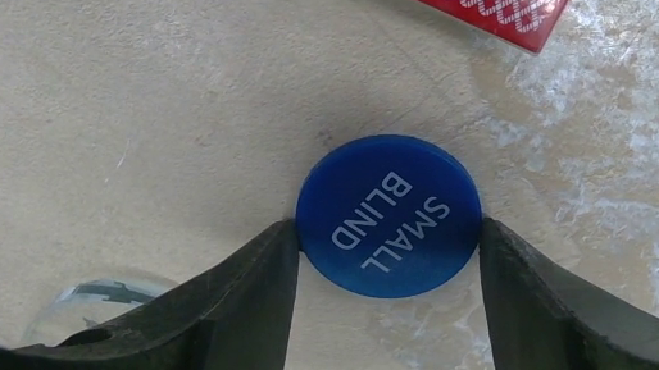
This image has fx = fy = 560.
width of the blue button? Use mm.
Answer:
46
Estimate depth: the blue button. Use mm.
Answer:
135
